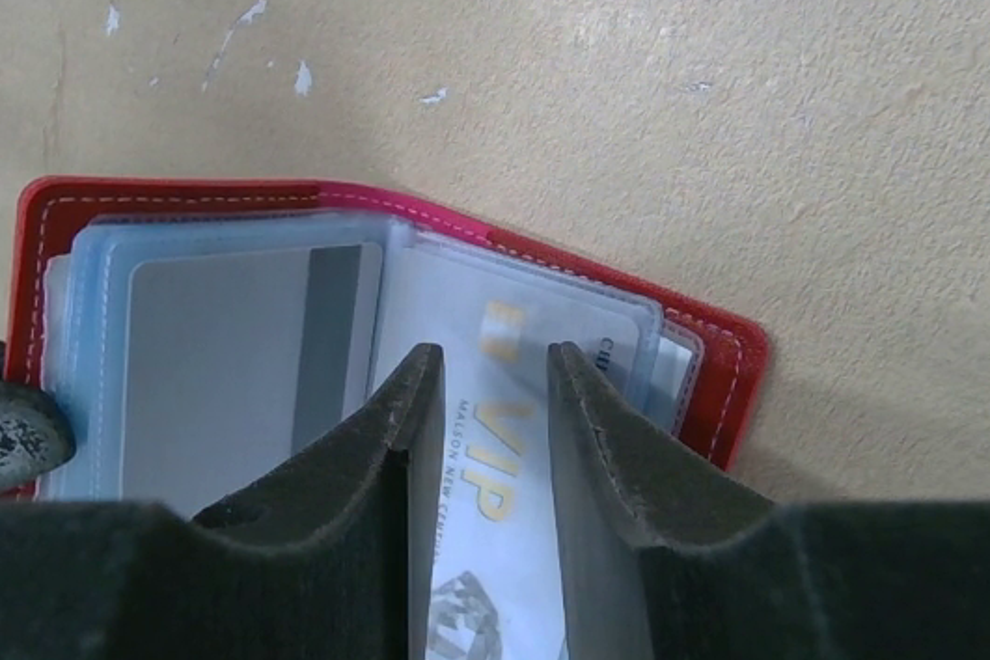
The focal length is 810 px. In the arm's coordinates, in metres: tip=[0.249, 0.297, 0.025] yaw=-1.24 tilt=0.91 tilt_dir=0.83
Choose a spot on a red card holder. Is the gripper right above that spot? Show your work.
Red card holder: pixel (62, 202)
Where the gripper would land: (519, 350)
Gap right in the image ≈ -0.046 m
Gap up in the image ≈ 0.030 m
Image right, in the arm's axes = (cos(yaw), sin(yaw)) = (cos(-1.24), sin(-1.24)) = (0.325, -0.946)
Image up, in the arm's axes = (-sin(yaw), cos(yaw)) = (0.946, 0.325)
Move = gap right · image right + gap up · image up = -0.046 · (0.325, -0.946) + 0.030 · (0.946, 0.325) = (0.013, 0.053) m
New position = tip + move = (0.249, 0.297) + (0.013, 0.053) = (0.262, 0.350) m
Distance to move = √(0.013² + 0.053²) = 0.055 m
Lined up (within 0.02 m)? 0.055 ≥ 0.02, so no
